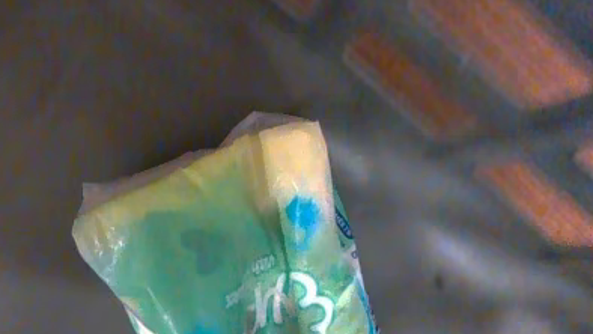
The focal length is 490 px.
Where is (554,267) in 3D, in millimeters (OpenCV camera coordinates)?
(83, 33, 168)

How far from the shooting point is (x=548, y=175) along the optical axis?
167 millimetres

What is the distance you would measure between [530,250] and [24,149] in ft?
0.499

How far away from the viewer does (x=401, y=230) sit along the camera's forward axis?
0.153 meters

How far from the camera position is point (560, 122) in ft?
0.553

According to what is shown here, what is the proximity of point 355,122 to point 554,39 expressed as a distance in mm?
71

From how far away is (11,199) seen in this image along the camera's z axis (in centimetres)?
10.1

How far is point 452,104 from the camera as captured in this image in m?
0.159

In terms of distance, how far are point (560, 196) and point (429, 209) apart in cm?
4.6

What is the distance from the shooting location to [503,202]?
16.3 cm

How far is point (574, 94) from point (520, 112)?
2.0cm

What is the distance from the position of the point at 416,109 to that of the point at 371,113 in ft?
0.048

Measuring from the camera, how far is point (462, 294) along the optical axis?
159mm

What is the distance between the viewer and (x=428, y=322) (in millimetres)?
155

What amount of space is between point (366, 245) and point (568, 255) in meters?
0.070

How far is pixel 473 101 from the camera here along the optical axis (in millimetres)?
161

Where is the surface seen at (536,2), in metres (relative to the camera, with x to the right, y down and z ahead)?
(0.074, -0.051, 0.168)

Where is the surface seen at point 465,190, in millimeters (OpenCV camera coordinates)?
(52, 8, 159)
